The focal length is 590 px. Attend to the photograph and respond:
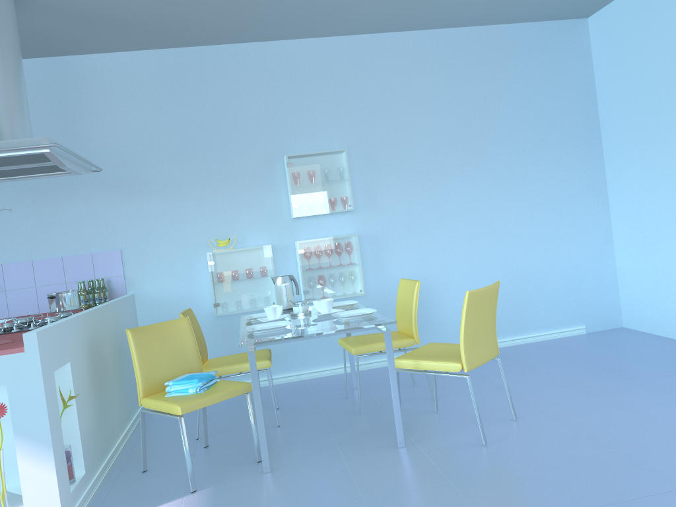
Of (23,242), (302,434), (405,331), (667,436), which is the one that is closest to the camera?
(667,436)

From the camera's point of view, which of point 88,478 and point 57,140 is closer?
point 88,478

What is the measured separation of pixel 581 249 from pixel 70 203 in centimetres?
387

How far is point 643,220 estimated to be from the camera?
4313 millimetres

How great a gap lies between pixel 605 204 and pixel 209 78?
3237 millimetres

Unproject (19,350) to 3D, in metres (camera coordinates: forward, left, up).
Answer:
(2.19, 1.19, -0.36)

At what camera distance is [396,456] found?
8.64 ft

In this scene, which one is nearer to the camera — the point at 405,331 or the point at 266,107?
the point at 405,331

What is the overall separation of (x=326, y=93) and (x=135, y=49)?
138 centimetres

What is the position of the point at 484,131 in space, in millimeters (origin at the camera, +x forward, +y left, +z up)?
(4551, -1137, 947)

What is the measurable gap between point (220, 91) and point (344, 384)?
2.25 meters

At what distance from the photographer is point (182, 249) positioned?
4198mm

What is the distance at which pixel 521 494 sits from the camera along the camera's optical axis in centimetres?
213

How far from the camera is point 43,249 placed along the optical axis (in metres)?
4.05

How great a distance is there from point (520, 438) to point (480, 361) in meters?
0.38

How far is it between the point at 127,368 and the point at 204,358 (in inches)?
21.0

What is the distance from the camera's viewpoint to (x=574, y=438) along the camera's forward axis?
8.48 ft

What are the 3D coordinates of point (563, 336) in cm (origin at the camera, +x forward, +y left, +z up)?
(465, -179, -66)

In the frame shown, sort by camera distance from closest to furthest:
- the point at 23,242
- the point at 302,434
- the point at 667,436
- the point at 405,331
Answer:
1. the point at 667,436
2. the point at 302,434
3. the point at 405,331
4. the point at 23,242

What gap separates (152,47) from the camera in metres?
4.12

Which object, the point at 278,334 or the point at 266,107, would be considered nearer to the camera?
the point at 278,334

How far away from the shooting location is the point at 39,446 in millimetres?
2204

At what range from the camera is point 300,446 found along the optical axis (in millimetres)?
2918
